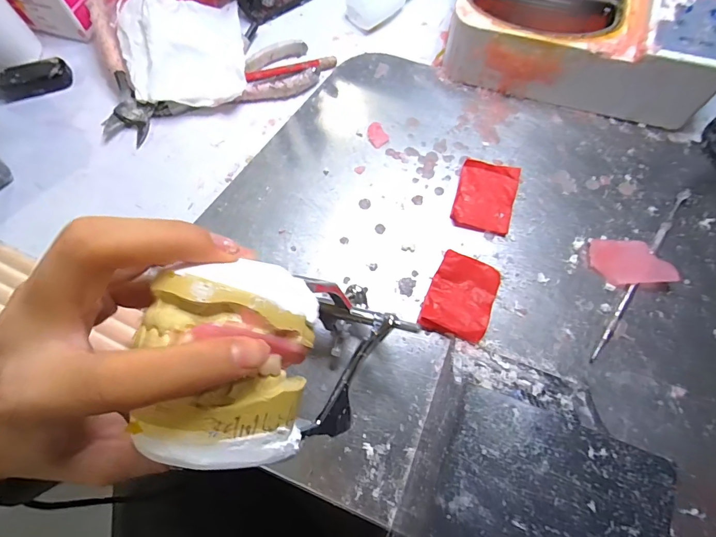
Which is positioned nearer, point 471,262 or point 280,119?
point 471,262

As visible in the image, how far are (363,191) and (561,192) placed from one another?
144mm

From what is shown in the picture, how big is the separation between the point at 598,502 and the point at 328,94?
0.31 meters

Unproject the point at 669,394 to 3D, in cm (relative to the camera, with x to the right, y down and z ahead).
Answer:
(18.8, 7.6, 24.1)

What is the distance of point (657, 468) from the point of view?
0.15m

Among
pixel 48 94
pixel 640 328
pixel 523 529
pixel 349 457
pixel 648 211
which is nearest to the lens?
pixel 523 529

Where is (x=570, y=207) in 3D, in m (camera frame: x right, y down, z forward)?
(0.152, -0.044, 0.287)

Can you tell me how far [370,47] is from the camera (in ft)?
1.15

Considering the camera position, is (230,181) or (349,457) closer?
(349,457)

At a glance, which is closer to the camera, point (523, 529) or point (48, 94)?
point (523, 529)

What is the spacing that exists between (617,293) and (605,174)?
0.10 m

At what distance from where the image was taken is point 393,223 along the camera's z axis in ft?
0.93

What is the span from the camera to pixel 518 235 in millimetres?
277

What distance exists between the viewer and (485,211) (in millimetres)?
281

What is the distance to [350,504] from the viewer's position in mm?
223

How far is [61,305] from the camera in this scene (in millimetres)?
133

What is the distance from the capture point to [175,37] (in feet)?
0.99

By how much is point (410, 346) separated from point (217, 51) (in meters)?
0.27

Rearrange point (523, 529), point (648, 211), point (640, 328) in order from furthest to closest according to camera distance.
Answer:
point (648, 211) > point (640, 328) > point (523, 529)

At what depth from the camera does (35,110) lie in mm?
329

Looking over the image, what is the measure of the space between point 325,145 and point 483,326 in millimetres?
176

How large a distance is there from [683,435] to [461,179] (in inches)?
8.16

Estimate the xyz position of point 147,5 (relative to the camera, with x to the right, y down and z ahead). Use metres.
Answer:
(-0.162, -0.203, 0.308)
